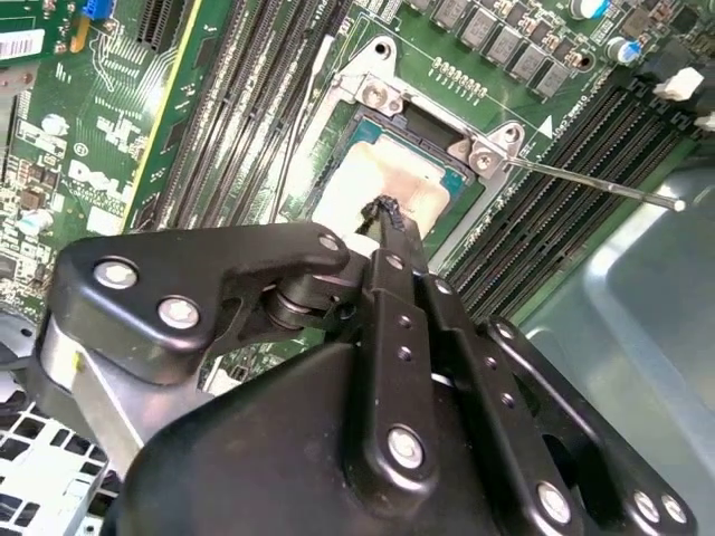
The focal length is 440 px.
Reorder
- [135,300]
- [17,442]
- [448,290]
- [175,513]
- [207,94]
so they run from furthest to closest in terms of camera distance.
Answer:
[17,442]
[207,94]
[448,290]
[135,300]
[175,513]

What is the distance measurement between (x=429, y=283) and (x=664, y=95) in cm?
10.0

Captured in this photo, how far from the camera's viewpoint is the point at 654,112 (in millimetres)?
156

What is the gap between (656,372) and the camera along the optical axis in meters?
0.143

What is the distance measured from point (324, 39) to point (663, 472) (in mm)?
170

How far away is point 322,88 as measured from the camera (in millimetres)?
156

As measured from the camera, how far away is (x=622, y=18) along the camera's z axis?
0.143 meters

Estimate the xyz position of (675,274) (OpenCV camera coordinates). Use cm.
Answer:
(11.3, 0.3, 15.5)

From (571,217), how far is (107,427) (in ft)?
0.560

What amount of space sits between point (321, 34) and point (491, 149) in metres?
0.072

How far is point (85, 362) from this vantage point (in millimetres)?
69

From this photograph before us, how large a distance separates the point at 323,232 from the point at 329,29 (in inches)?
2.92

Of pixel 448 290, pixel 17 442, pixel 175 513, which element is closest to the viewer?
pixel 175 513

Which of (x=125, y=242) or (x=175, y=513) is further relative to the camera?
(x=125, y=242)

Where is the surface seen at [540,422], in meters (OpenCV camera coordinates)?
(0.045, 0.039, 0.108)

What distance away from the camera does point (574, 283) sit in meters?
0.192

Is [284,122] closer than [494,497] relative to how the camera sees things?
No

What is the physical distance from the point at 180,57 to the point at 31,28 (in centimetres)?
3.9

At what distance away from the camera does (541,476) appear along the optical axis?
0.071m

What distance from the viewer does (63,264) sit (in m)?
0.069

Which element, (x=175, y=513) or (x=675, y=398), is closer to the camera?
(x=175, y=513)

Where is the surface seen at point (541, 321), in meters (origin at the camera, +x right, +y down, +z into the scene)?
(0.084, 0.026, 0.201)

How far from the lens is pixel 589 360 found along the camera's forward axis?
16.9 centimetres
